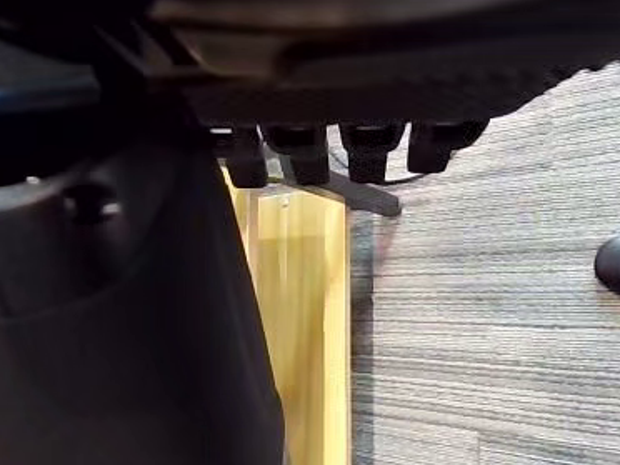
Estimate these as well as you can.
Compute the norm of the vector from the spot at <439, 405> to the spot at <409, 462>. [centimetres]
Around 8.5 cm.
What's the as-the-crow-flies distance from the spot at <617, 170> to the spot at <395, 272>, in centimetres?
Around 27.5 cm.
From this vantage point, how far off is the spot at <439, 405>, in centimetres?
Around 60.8 cm.
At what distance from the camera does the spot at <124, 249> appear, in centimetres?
Around 5.0 cm.
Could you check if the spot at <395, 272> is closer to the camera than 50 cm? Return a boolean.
False
